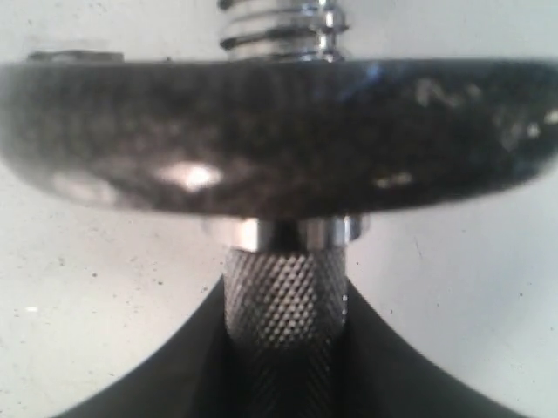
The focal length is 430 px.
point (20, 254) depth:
0.133 m
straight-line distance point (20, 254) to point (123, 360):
0.048 m
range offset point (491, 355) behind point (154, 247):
0.042 m
